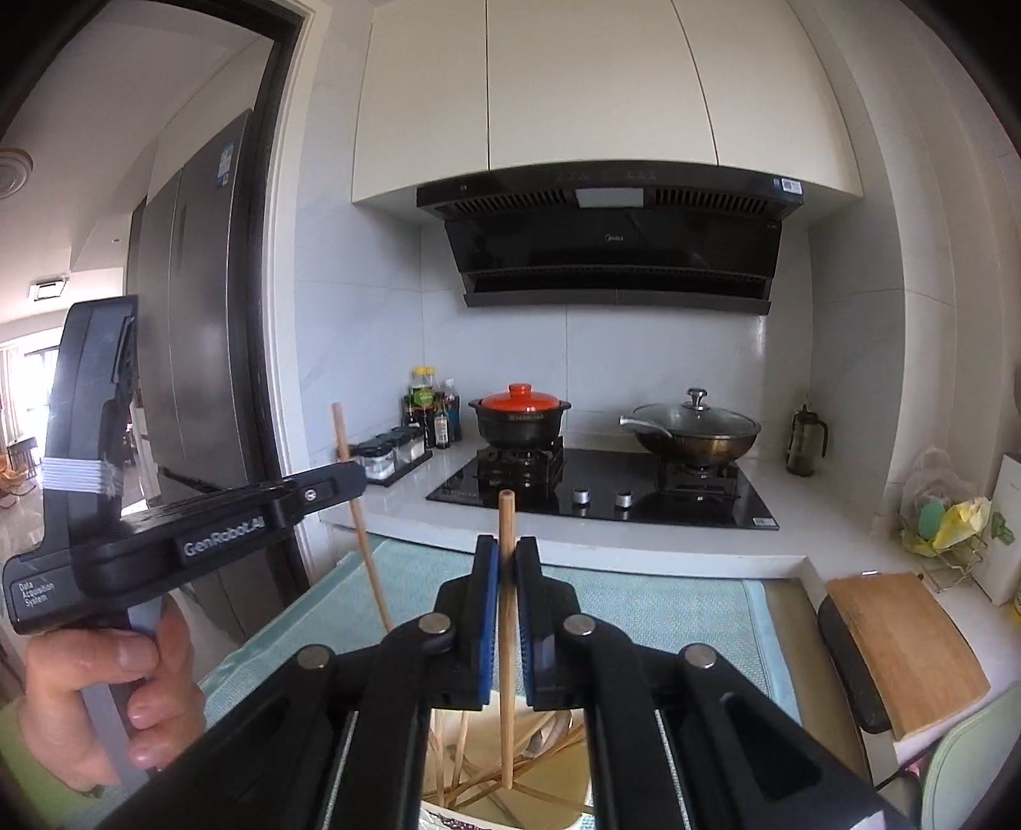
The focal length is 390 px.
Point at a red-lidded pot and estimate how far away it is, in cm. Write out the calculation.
Pixel: (515, 419)
Edge pixels: (476, 416), (561, 416)
Apparent span = 561 − 476 = 85 px
Real span ≈ 20.4 cm
Distance from the camera = focal length × real span / apparent span = 390 × 20.4 / 85 = 93.6 cm
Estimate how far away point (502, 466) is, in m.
0.947
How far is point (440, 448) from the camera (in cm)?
121.2
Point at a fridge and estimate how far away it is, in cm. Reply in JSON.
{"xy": [196, 281], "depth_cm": 75.2}
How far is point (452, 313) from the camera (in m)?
1.228
